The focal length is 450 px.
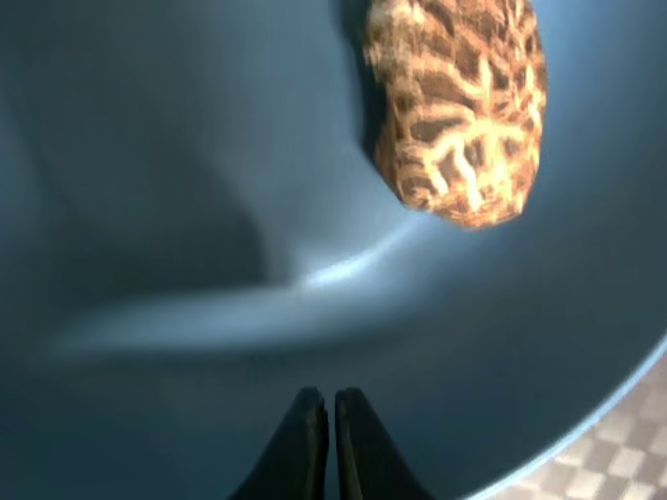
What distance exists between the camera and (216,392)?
0.367ft

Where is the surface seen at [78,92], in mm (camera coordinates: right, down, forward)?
(-60, -37, 105)

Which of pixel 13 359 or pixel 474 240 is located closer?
pixel 13 359

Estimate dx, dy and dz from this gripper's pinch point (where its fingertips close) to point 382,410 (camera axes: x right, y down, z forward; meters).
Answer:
(0.013, 0.005, 0.013)

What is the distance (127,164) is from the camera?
111 millimetres

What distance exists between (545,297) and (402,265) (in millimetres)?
37

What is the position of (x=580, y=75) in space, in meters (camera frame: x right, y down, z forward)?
(0.062, -0.044, 0.112)

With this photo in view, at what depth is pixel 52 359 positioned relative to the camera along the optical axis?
104 millimetres

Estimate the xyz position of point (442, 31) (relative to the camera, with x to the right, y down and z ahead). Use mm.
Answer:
(23, -46, 95)

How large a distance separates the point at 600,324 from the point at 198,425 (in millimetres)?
95

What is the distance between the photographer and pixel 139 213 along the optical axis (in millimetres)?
114

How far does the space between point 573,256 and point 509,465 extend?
5.2 cm

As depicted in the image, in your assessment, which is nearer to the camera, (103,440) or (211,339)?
(103,440)

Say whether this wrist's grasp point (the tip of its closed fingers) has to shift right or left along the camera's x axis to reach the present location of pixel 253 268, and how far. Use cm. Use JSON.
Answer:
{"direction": "left", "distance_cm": 2.0}

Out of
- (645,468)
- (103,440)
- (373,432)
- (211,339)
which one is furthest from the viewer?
(645,468)

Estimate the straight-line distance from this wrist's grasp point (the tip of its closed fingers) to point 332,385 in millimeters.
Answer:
20

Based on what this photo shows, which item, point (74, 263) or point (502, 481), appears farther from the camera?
point (74, 263)

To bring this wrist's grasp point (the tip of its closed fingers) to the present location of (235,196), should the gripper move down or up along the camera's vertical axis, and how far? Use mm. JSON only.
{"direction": "up", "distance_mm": 48}

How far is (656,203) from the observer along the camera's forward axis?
0.330 feet

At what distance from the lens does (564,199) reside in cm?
11.5

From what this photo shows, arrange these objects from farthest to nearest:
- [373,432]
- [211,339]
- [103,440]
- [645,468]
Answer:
[645,468] → [211,339] → [103,440] → [373,432]

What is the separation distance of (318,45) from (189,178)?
1.84 inches

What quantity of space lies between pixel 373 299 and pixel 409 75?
59mm

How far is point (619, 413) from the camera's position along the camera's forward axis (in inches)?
6.32

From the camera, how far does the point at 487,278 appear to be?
0.394 ft

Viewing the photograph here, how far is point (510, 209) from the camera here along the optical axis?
0.366 feet

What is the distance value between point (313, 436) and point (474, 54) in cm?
8.3
